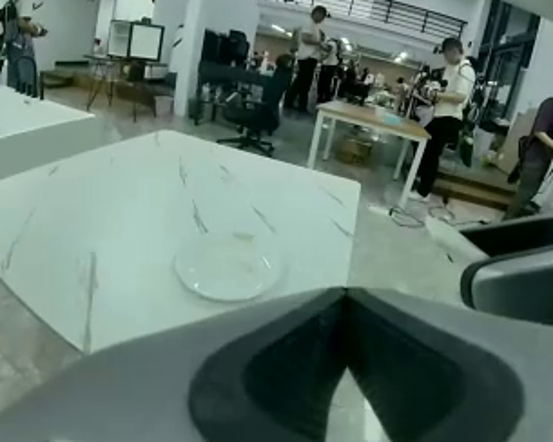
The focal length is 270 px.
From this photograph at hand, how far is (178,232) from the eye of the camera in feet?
1.594

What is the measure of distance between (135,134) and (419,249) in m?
3.160

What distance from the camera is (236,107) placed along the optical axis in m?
2.824

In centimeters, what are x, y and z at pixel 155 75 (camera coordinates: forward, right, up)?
(419.0, -218.0, 234.2)

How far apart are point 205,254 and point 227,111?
268.8 centimetres

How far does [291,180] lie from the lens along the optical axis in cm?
75.2

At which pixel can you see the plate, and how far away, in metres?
(225,272), 0.415 metres

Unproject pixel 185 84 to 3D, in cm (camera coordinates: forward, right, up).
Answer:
(375.1, -142.8, 194.9)

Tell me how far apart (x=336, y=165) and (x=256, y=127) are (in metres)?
1.024

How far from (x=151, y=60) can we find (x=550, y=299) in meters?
3.984

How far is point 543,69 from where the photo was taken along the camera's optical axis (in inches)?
98.69

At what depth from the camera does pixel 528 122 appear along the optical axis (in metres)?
2.861

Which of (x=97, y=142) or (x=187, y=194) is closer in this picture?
(x=187, y=194)

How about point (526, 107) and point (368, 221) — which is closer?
point (368, 221)

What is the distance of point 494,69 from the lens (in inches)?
146.42

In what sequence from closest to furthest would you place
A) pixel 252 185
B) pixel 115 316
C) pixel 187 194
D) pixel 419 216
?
pixel 115 316 < pixel 187 194 < pixel 252 185 < pixel 419 216

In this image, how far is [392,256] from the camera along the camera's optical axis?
1.756 m

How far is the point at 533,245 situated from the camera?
14.0 cm
